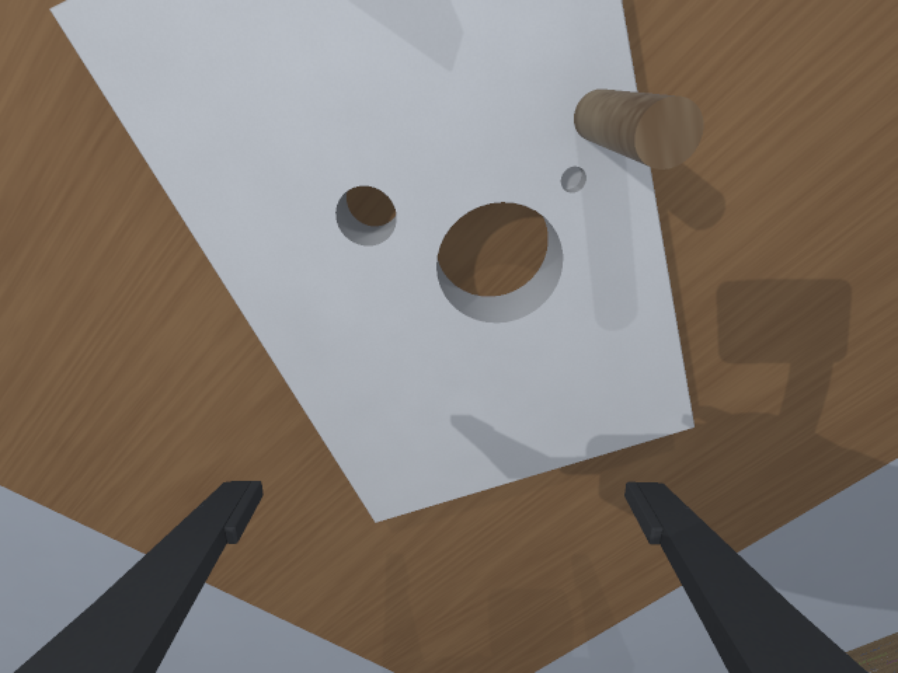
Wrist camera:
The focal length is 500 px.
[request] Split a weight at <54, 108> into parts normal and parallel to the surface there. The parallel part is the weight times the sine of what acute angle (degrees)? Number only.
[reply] 0
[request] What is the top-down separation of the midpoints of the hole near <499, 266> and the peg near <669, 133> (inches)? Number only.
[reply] 2.2
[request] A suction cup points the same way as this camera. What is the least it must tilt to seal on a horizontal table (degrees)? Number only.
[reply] 28
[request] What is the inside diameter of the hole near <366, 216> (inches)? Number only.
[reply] 0.8
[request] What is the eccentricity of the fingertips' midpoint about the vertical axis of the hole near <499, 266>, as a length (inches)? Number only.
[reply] 1.2
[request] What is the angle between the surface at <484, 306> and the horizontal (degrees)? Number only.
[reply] 90
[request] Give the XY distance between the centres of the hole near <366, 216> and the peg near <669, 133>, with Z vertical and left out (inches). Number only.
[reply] 3.2
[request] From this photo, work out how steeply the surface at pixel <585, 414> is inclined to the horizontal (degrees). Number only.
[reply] 0
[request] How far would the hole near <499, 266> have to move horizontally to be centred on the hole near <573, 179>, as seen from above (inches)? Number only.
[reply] 1.5
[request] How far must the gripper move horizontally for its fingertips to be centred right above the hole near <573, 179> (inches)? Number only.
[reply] 2.7
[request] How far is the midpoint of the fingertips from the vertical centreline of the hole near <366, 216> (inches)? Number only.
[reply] 1.8
